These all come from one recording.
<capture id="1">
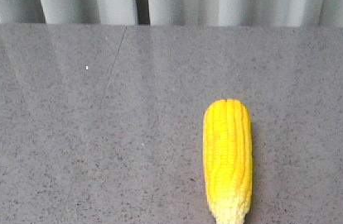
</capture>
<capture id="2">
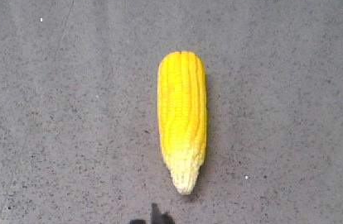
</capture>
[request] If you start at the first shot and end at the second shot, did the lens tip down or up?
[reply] down
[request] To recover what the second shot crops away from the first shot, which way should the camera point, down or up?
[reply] up
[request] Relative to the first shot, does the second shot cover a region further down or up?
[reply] down
